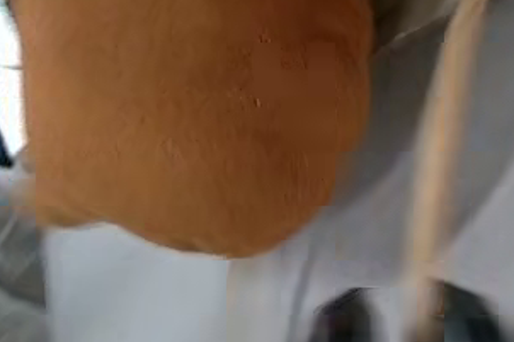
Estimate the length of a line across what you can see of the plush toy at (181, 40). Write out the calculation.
Actual size: about 6.5 cm
Endpoints: (21, 40), (371, 40)
Size in the image = 371 - 21 = 350 px
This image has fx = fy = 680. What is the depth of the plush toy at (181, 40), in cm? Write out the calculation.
Distance from the camera = focal length * actual size / size in the image = 680 * 6.5 / 350 = 12.6 cm
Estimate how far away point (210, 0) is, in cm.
12.2
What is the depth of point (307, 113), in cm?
12.5
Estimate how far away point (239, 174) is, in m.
0.12
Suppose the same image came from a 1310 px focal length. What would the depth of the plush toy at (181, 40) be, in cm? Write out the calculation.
Distance from the camera = focal length * actual size / size in the image = 1310 * 6.5 / 350 = 24.3 cm
